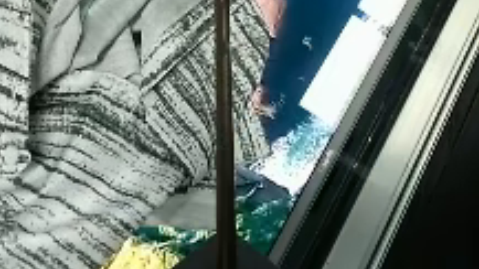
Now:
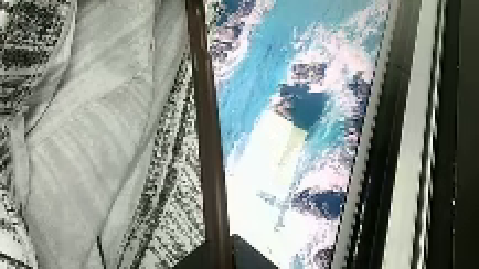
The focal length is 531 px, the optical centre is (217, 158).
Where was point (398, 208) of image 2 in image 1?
[462, 3]
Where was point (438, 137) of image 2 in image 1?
out of view
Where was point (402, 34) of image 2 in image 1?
out of view
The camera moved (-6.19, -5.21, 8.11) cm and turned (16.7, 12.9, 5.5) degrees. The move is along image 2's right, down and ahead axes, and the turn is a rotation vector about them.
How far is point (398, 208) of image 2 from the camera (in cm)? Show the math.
Match in image 1: (462, 3)
Lens distortion: small
Without the rotation = (462, 3) rotated by (-16.7, -12.9, -5.5) degrees = (314, 153)
Disparity in x = 314 - 398 = -84 px
Pixels from centre = 314 - 217 = 97 px
Depth = (focal length * move right - pixels from centre * move ahead) / disparity = (531 * (-6.19) - 97 * 8.11) / (-84) = (-3286.89 - 786.67) / (-84) = -4073.56 / (-84) = 48.5 cm
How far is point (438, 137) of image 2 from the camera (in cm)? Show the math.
Match in image 1: out of view, so can't triangulate
Depth by eye ≈ 54.9 cm
